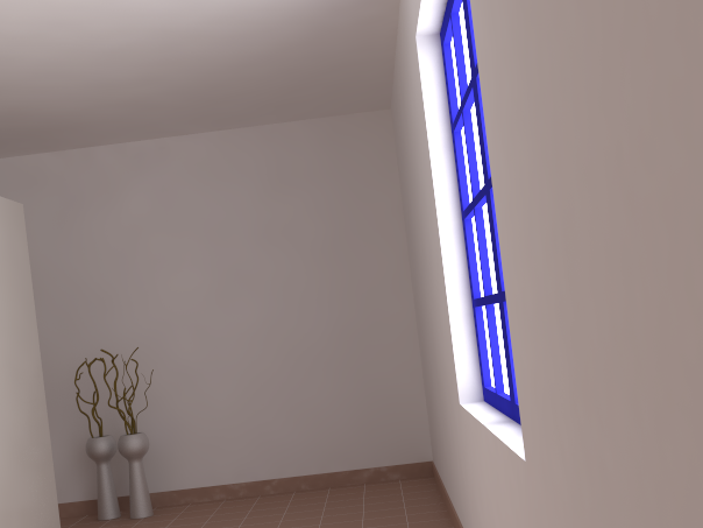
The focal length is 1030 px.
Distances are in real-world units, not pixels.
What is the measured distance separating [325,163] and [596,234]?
228 inches

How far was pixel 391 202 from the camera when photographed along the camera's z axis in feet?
23.1

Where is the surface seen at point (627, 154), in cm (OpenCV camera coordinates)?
(30, -12, 115)

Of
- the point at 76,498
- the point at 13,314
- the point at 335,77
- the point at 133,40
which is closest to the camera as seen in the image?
the point at 133,40

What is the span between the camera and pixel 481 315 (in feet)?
12.9

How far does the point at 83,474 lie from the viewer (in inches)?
274

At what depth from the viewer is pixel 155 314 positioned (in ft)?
23.0

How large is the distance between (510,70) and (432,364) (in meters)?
3.82

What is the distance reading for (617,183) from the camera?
1.21m

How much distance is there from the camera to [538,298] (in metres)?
1.85

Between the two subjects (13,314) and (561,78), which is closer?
(561,78)

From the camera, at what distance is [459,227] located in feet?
13.2

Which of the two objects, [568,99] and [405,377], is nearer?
[568,99]

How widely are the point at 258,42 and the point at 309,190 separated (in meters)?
2.02

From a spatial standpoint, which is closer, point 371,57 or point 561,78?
point 561,78

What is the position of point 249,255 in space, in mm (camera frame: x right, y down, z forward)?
(-695, -54, 7040)

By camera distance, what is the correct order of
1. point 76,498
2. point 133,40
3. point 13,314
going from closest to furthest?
point 133,40 < point 13,314 < point 76,498

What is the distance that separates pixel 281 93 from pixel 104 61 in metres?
1.38

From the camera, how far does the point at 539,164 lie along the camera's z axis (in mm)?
1694

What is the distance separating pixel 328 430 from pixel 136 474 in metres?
1.31

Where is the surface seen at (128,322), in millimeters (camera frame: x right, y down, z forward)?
(-1526, 399, 7028)

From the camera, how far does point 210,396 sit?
698 centimetres

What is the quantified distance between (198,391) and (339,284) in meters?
1.20
